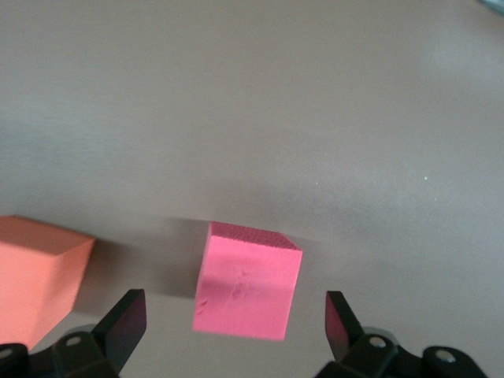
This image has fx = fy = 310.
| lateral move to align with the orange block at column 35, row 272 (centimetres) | left 11.4 |
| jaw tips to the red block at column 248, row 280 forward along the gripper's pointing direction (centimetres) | 2.7 |
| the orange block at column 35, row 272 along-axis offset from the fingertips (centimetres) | 0.9 |
